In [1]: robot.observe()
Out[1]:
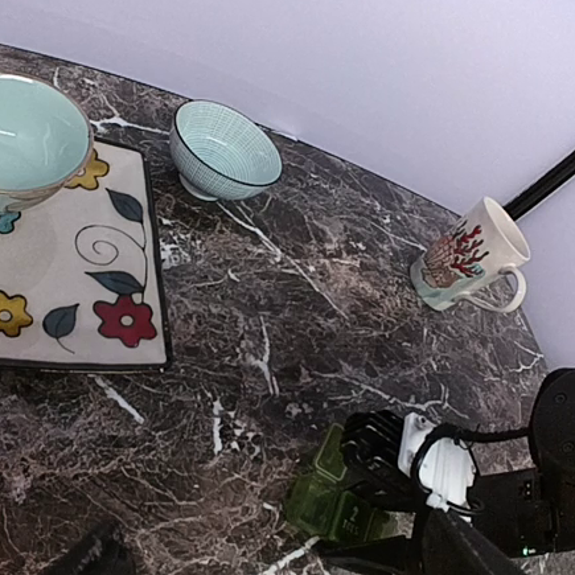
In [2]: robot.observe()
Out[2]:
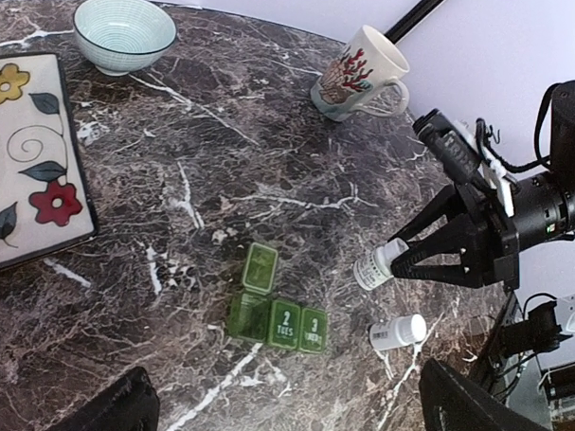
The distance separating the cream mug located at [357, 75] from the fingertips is 41.4 cm.
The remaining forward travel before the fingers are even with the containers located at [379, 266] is 16.7 cm.
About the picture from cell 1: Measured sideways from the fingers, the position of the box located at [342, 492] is 4.7 cm right.
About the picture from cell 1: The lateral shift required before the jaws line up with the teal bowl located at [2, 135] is 19.3 cm left.
